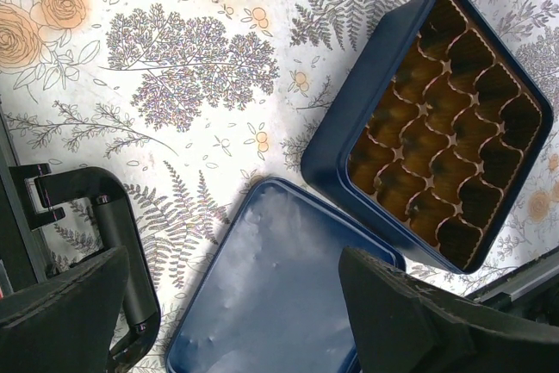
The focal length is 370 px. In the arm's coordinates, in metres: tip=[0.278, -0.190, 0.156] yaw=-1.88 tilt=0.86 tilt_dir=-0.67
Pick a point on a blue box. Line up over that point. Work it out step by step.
Blue box: pixel (425, 146)
Where the gripper would land: (167, 220)
Error right in the picture ≈ 0.224 m
Error up in the picture ≈ 0.062 m
Picture right, in the arm's axes = (cos(yaw), sin(yaw)) = (cos(-1.88), sin(-1.88)) = (-0.304, -0.953)
Picture up, in the arm's axes = (-sin(yaw), cos(yaw)) = (0.953, -0.304)
Move = error right × picture right + error up × picture up = 0.224 × (-0.304, -0.953) + 0.062 × (0.953, -0.304) = (-0.009, -0.232) m
Goal = tip + move = (0.278, -0.190) + (-0.009, -0.232) = (0.269, -0.422) m
Distance to move = √((-0.009)² + (-0.232)²) = 0.232 m
Lined up before the move (within 0.02 m)? 0.232 ≥ 0.02, so no
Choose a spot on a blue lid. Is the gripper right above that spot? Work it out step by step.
Blue lid: pixel (261, 353)
Where the gripper would land: (167, 220)
Error right in the picture ≈ 0.082 m
Error up in the picture ≈ -0.122 m
Picture right, in the arm's axes = (cos(yaw), sin(yaw)) = (cos(-1.88), sin(-1.88)) = (-0.304, -0.953)
Picture up, in the arm's axes = (-sin(yaw), cos(yaw)) = (0.953, -0.304)
Move = error right × picture right + error up × picture up = 0.082 × (-0.304, -0.953) + (-0.122) × (0.953, -0.304) = (-0.141, -0.041) m
Goal = tip + move = (0.278, -0.190) + (-0.141, -0.041) = (0.137, -0.231) m
Distance to move = √((-0.141)² + (-0.041)²) = 0.147 m
Lined up (within 0.02 m)? 0.147 ≥ 0.02, so no
